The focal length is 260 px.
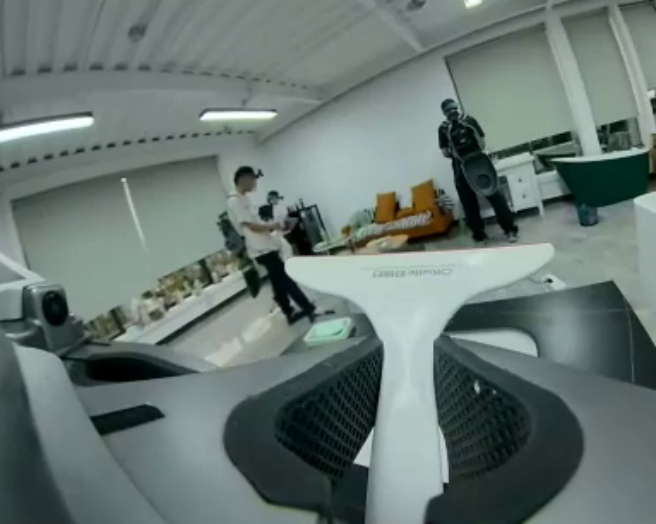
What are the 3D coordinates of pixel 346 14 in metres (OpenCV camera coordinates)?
(0.014, -2.466, 1.934)

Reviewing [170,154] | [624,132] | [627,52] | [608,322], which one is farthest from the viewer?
[170,154]

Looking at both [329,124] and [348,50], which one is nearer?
[348,50]

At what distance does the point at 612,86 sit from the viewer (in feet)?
4.903

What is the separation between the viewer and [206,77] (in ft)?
8.056

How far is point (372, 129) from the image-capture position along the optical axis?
12.153 feet

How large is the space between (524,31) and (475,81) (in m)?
1.047

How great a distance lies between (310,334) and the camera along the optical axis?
2.323ft

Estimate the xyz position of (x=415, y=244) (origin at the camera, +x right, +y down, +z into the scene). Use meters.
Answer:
(1.242, -0.240, 3.576)

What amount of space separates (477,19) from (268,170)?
4.563 metres

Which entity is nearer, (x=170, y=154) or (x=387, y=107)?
(x=387, y=107)

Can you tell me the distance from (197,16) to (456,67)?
325.8 centimetres

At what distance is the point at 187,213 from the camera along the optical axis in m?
4.276

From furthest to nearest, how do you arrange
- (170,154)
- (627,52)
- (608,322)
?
(170,154) > (627,52) > (608,322)

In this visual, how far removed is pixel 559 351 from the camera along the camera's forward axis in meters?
0.299

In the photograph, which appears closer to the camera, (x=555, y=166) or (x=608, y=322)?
(x=608, y=322)

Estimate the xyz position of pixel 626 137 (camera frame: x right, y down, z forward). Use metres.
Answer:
(4.002, -1.584, 1.738)

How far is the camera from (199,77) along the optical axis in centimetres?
239.4

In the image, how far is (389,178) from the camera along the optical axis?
152.41 inches

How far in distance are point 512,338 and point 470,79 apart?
3874 millimetres

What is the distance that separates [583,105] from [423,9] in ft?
7.999

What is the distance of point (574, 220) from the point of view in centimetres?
192.6

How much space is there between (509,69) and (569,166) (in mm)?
1703
